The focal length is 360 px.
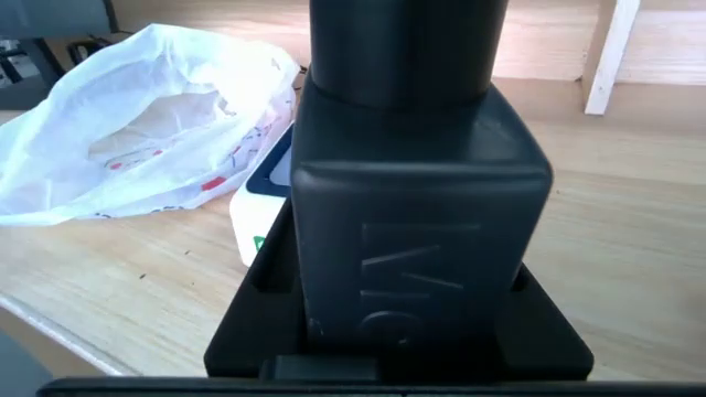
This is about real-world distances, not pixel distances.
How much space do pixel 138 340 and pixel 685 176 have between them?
0.412m

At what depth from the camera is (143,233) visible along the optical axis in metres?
0.310

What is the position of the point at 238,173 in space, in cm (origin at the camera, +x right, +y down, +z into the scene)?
(-10.1, -2.7, 34.0)

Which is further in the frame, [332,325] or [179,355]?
[179,355]

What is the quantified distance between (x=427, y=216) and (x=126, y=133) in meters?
0.523

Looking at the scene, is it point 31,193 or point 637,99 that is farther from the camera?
point 637,99

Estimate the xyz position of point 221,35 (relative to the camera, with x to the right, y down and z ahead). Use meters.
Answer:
(-0.170, -0.227, 0.488)

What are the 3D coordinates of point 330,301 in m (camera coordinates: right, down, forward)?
(-0.003, 0.018, 0.066)

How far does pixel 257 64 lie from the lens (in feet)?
1.560

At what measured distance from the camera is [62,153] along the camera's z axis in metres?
0.390

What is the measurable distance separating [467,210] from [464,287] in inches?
0.69

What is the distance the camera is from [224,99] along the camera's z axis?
50.2cm

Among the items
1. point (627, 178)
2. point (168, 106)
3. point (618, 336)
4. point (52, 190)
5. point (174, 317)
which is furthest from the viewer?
point (168, 106)

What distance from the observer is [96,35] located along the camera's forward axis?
2.024 feet

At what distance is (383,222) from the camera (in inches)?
2.16

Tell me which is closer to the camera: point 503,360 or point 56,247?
point 503,360

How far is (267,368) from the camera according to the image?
0.063 metres

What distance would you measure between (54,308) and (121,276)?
44 millimetres

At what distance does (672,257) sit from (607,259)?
37 mm

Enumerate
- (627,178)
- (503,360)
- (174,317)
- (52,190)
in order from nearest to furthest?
(503,360) → (174,317) → (627,178) → (52,190)

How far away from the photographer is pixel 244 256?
248 mm

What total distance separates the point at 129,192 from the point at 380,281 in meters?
0.299

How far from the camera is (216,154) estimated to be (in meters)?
0.337
